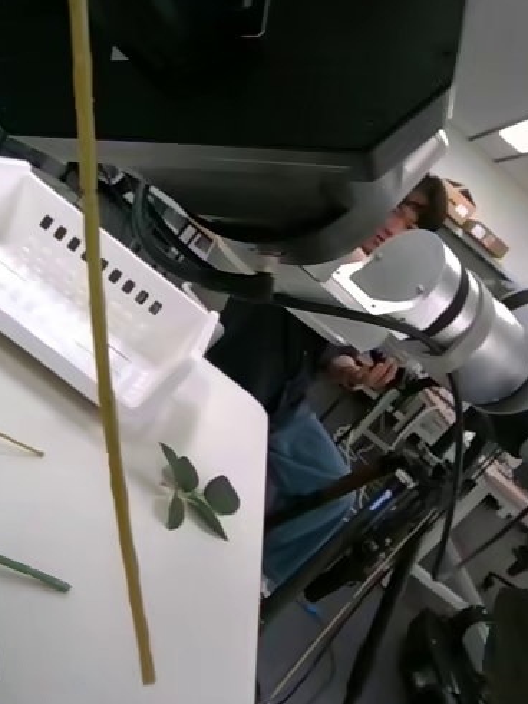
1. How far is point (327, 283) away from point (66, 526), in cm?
30.1
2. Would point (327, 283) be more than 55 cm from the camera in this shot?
No
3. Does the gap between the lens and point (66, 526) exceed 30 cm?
Yes
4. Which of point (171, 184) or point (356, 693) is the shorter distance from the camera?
point (171, 184)
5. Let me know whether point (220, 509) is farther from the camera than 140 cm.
No
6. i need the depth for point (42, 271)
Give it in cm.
79.2
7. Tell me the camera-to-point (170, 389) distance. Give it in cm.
60.7
